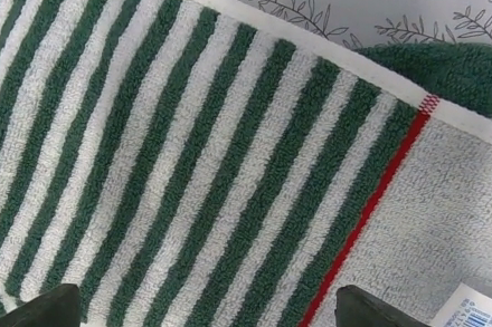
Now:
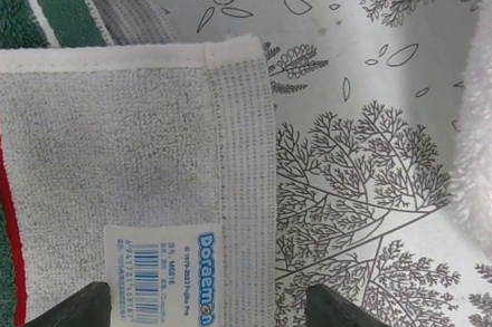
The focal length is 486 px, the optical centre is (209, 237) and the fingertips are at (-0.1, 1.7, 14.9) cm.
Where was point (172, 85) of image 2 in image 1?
out of view
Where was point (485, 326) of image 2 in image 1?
out of view
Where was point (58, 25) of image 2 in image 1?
out of view
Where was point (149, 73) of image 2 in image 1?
out of view
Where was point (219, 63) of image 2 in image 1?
out of view
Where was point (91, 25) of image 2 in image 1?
out of view
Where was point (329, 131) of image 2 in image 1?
out of view
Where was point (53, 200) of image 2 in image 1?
[401, 231]
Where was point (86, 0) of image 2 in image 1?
out of view
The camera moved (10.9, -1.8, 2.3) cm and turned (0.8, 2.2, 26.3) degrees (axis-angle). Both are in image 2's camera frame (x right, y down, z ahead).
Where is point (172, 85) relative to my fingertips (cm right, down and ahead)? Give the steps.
Same point in image 1: out of view, so can't triangulate
Depth ≈ 14.3 cm
Right of the camera = (x − centre x) × depth ÷ focal length = (172 − 209) × 14.3 ÷ 486 = -1.1 cm
Down from the camera = (y − centre y) × depth ÷ focal length = (85 − 237) × 14.3 ÷ 486 = -4.5 cm
From the fingertips = (right, down, depth) − fingertips = (-1.1, -4.5, 14.3) − (-0.1, 1.7, 14.9) = (-1.0, -6.2, -0.6) cm
Between the fingers? no
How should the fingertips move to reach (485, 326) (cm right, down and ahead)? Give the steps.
Same point in image 1: out of view, so can't triangulate
Depth ≈ 18.4 cm
Right of the camera ≈ 10.6 cm
Down from the camera ≈ 3.4 cm
From the fingertips = (right, down, depth) − fingertips = (10.6, 3.4, 18.4) − (-0.1, 1.7, 14.9) = (10.7, 1.7, 3.5) cm
Between the fingers? no
